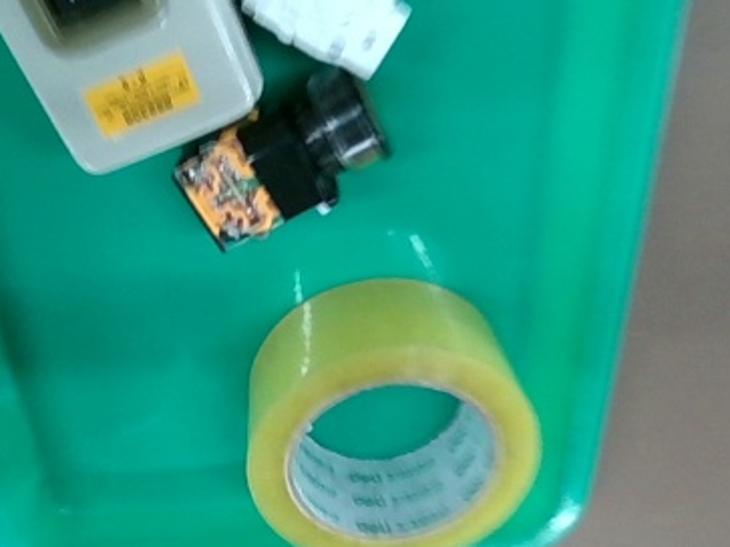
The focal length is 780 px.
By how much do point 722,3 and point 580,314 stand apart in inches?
4.47

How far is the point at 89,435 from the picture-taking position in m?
0.33

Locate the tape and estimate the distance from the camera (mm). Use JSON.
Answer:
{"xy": [393, 449], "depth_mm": 351}

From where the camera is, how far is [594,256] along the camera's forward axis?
0.970ft

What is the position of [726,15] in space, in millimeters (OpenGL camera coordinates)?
(118, 84, -279)

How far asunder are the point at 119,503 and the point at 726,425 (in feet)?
0.92

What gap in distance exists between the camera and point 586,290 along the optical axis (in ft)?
0.99

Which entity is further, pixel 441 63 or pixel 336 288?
pixel 336 288

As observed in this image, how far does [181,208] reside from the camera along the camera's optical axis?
0.28 meters

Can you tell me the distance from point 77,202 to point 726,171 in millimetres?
238

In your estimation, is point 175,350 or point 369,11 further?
point 175,350

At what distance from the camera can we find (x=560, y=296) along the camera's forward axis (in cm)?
31.3

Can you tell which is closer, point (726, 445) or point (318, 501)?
point (318, 501)

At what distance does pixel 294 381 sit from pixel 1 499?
14.4cm

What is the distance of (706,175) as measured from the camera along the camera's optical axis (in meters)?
0.31

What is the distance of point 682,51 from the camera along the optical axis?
11.13 inches

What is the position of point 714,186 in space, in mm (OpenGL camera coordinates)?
(129, 31, -309)

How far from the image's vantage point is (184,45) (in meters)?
0.21
